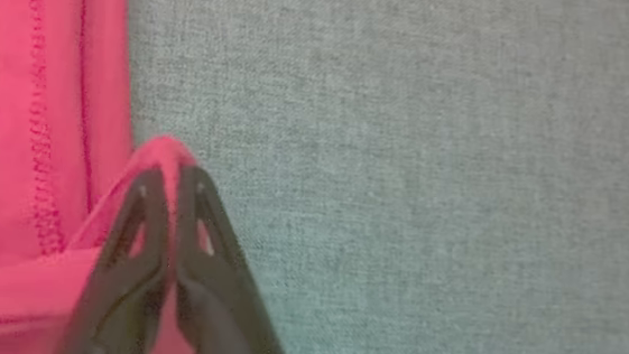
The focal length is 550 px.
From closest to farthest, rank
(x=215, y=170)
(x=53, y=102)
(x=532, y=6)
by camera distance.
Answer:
(x=53, y=102), (x=215, y=170), (x=532, y=6)

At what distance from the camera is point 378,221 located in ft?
0.520

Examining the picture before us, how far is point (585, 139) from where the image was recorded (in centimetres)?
18.7

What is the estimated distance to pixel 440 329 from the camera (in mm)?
163

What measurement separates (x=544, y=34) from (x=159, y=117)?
4.74 inches

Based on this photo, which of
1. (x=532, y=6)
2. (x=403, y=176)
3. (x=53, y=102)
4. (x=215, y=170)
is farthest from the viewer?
(x=532, y=6)

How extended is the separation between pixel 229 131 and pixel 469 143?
6.9 centimetres

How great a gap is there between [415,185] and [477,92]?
0.113 ft

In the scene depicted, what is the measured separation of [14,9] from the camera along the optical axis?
118 mm

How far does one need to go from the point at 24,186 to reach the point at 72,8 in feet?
0.147

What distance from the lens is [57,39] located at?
0.120 meters

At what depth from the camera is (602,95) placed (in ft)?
0.630

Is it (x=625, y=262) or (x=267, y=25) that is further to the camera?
(x=625, y=262)

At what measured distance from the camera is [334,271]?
15.3 centimetres

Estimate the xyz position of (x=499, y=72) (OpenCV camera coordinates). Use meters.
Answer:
(0.052, -0.031, 0.178)

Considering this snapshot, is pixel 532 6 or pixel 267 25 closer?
pixel 267 25

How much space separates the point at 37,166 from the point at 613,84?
0.565 ft

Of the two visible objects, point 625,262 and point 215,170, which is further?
point 625,262

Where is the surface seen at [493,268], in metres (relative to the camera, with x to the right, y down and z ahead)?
(0.047, 0.025, 0.171)

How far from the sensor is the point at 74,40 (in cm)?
12.3

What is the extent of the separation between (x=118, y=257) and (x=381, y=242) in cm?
9.1

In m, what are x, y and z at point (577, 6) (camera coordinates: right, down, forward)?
(0.079, -0.053, 0.193)

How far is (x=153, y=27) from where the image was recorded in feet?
0.453
